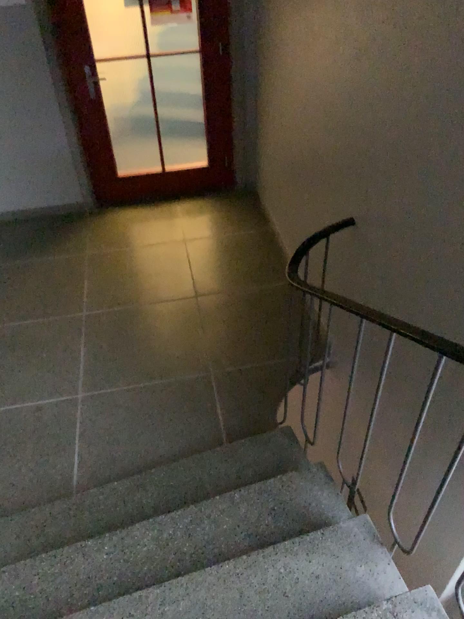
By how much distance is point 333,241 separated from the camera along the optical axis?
251 cm

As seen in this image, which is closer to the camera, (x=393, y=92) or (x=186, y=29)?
(x=393, y=92)

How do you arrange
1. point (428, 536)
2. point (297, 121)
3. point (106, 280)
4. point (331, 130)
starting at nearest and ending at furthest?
point (428, 536)
point (331, 130)
point (297, 121)
point (106, 280)

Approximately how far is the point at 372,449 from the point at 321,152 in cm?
142

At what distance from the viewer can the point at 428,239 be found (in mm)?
1738

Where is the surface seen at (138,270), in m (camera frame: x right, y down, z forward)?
(-0.65, -0.23, 3.62)

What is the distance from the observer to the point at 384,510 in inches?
92.7

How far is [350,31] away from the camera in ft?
6.90

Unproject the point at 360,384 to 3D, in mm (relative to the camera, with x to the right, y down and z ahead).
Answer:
(624, 394, 2494)

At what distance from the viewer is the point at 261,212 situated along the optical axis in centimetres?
408

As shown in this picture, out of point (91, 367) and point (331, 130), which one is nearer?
point (331, 130)

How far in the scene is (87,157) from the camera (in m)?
4.04

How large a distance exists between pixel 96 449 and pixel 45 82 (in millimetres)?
2608

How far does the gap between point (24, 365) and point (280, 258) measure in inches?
68.7

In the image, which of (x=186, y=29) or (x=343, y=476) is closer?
(x=343, y=476)

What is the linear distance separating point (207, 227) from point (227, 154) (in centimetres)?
69

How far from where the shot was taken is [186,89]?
12.7 ft

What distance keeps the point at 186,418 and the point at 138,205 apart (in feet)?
7.27

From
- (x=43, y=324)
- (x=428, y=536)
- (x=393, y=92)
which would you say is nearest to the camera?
(x=393, y=92)

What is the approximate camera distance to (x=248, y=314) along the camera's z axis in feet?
10.6

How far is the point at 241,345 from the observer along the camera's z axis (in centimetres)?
303

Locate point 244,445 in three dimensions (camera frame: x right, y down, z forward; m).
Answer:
(0.06, 0.66, 2.38)

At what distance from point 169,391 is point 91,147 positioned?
2.20 m
